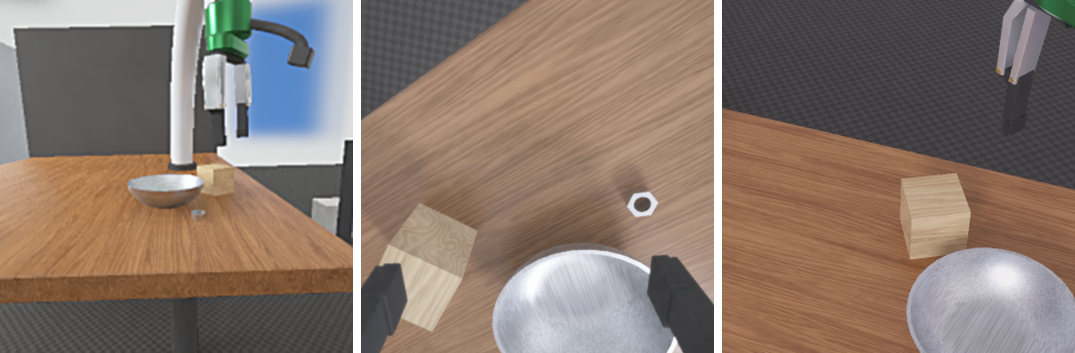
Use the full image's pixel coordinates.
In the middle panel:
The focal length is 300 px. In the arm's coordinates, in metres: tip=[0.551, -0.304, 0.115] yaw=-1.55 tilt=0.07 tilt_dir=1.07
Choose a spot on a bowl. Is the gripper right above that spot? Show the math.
Bowl: at (580, 308)
Where the gripper would land: (531, 171)
Offset right in the picture ≈ 0.039 m
Offset up in the picture ≈ -0.127 m
Picture right, in the arm's axes = (cos(yaw), sin(yaw)) = (cos(-1.55), sin(-1.55)) = (0.021, -1.000)
Picture up, in the arm's axes = (-sin(yaw), cos(yaw)) = (1.000, 0.021)
Move = offset right × picture right + offset up × picture up = 0.039 × (0.021, -1.000) + (-0.127) × (1.000, 0.021) = (-0.126, -0.042) m
Goal = tip + move = (0.551, -0.304) + (-0.126, -0.042) = (0.425, -0.346) m
Length of the move = √((-0.126)² + (-0.042)²) = 0.133 m
Lined up (within 0.02 m)? 0.133 ≥ 0.02, so no
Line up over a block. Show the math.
Block: at (430, 261)
Where the gripper would land: (531, 171)
Offset right in the picture ≈ -0.066 m
Offset up in the picture ≈ -0.042 m
Picture right, in the arm's axes = (cos(yaw), sin(yaw)) = (cos(-1.55), sin(-1.55)) = (0.021, -1.000)
Picture up, in the arm's axes = (-sin(yaw), cos(yaw)) = (1.000, 0.021)
Move = offset right × picture right + offset up × picture up = -0.066 × (0.021, -1.000) + (-0.042) × (1.000, 0.021) = (-0.043, 0.065) m
Goal = tip + move = (0.551, -0.304) + (-0.043, 0.065) = (0.508, -0.239) m
Length of the move = √((-0.043)² + 0.065²) = 0.078 m
Lined up already (within 0.02 m)? 0.078 ≥ 0.02, so no
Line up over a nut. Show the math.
Nut: at (643, 207)
Where the gripper would land: (531, 171)
Offset right in the picture ≈ 0.084 m
Offset up in the picture ≈ -0.029 m
Picture right, in the arm's axes = (cos(yaw), sin(yaw)) = (cos(-1.55), sin(-1.55)) = (0.021, -1.000)
Picture up, in the arm's axes = (-sin(yaw), cos(yaw)) = (1.000, 0.021)
Move = offset right × picture right + offset up × picture up = 0.084 × (0.021, -1.000) + (-0.029) × (1.000, 0.021) = (-0.027, -0.085) m
Goal = tip + move = (0.551, -0.304) + (-0.027, -0.085) = (0.524, -0.389) m
Length of the move = √((-0.027)² + (-0.085)²) = 0.089 m
Lined up already (within 0.02 m)? 0.089 ≥ 0.02, so no
